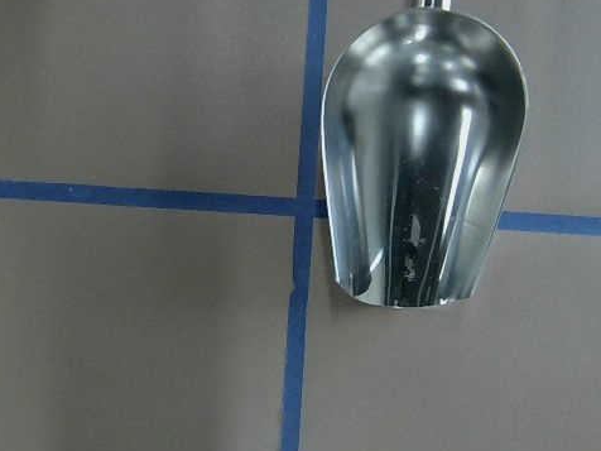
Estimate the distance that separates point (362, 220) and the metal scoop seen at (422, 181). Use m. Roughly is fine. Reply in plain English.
Close to 0.03 m.
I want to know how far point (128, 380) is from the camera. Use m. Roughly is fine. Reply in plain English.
The depth is 0.31 m.
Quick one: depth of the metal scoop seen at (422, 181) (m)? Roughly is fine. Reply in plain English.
The depth is 0.29 m.
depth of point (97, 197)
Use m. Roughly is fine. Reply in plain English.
I'd say 0.31 m.
